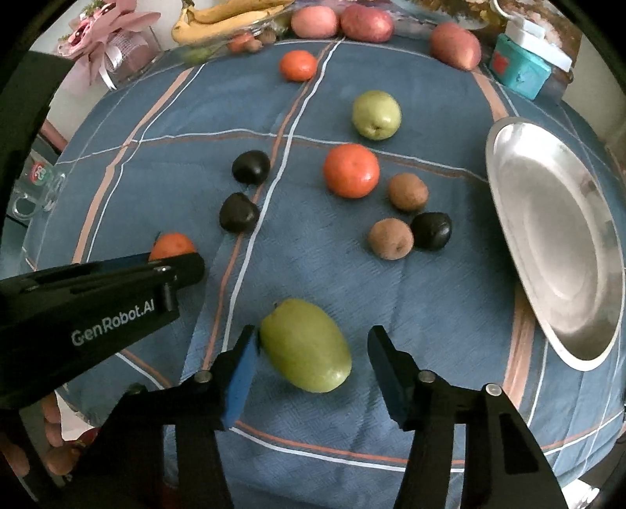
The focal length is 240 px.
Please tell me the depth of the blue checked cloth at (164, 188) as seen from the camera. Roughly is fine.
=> 173 mm
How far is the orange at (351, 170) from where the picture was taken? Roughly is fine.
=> 130 mm
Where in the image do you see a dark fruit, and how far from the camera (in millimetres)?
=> (431, 231), 124 mm
